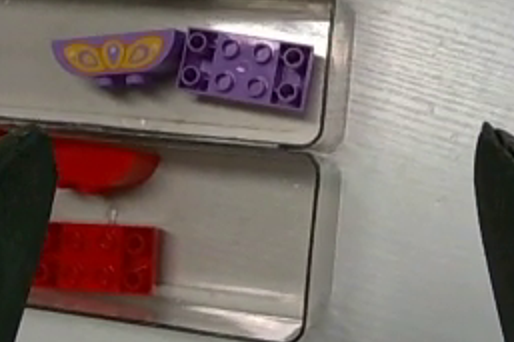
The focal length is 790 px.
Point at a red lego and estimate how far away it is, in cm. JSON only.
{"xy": [99, 259], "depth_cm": 36.8}
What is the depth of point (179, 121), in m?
0.393
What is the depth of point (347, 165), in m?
0.373
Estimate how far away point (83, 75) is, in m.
0.373
